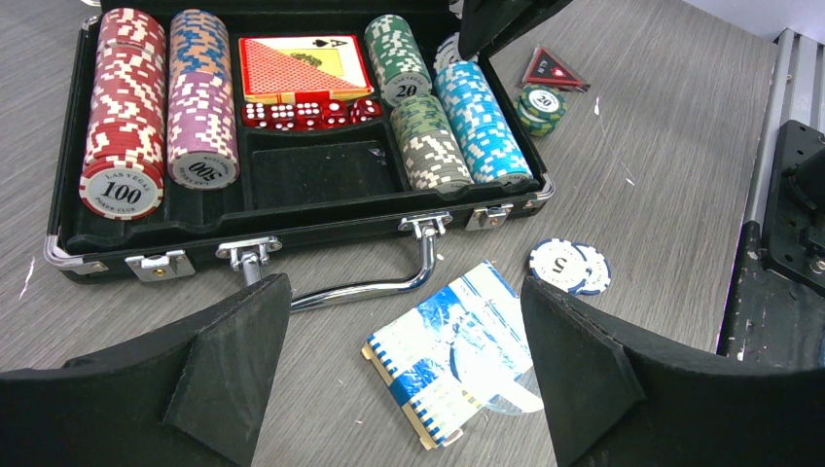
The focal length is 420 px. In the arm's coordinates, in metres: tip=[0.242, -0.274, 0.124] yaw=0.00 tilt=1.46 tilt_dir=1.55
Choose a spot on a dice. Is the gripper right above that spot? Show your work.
Dice: pixel (365, 111)
Going straight down, the gripper lands at: (384, 360)
Gap right in the picture ≈ -0.021 m
Gap up in the picture ≈ 0.177 m
Picture right, in the arm's axes = (cos(yaw), sin(yaw)) = (cos(0.00), sin(0.00)) = (1.000, 0.000)
Picture up, in the arm's axes = (-sin(yaw), cos(yaw)) = (0.000, 1.000)
Move = gap right × picture right + gap up × picture up = -0.021 × (1.000, 0.000) + 0.177 × (0.000, 1.000) = (-0.021, 0.177) m
Goal = tip + move = (0.242, -0.274) + (-0.021, 0.177) = (0.221, -0.097) m
Distance to move = √((-0.021)² + 0.177²) = 0.178 m
Lined up (within 0.02 m)? 0.178 ≥ 0.02, so no
